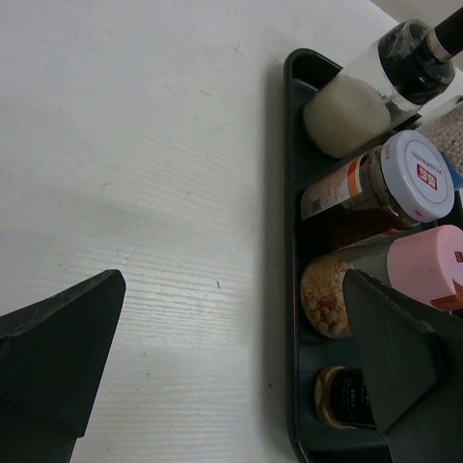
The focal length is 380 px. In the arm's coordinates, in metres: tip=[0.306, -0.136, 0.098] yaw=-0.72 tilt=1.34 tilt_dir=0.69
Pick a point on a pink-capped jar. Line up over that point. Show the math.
Pink-capped jar: pixel (434, 265)
Going straight down, the gripper lands at: (153, 315)
Offset right in the picture: about 0.111 m
Offset up in the picture: about 0.019 m
Picture right, in the arm's axes = (cos(yaw), sin(yaw)) = (cos(-0.72), sin(-0.72)) = (0.752, -0.659)
Picture up, in the arm's axes = (-sin(yaw), cos(yaw)) = (0.659, 0.752)
Move = offset right * picture right + offset up * picture up = 0.111 * (0.752, -0.659) + 0.019 * (0.659, 0.752) = (0.096, -0.059) m
Goal = tip + move = (0.306, -0.136) + (0.096, -0.059) = (0.402, -0.195) m
Length of the move = sqrt(0.096^2 + (-0.059)^2) = 0.113 m
Lined up before the move (within 0.02 m)? 0.113 >= 0.02, so no
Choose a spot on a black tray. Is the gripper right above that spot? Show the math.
Black tray: pixel (312, 352)
Going straight down, the gripper lands at: (153, 315)
Offset right in the picture: about 0.119 m
Offset up in the picture: about -0.014 m
Picture right, in the arm's axes = (cos(yaw), sin(yaw)) = (cos(-0.72), sin(-0.72)) = (0.752, -0.659)
Picture up, in the arm's axes = (-sin(yaw), cos(yaw)) = (0.659, 0.752)
Move = offset right * picture right + offset up * picture up = 0.119 * (0.752, -0.659) + (-0.014) * (0.659, 0.752) = (0.080, -0.089) m
Goal = tip + move = (0.306, -0.136) + (0.080, -0.089) = (0.386, -0.225) m
Length of the move = sqrt(0.080^2 + (-0.089)^2) = 0.120 m
Lined up (within 0.02 m)? 0.120 >= 0.02, so no
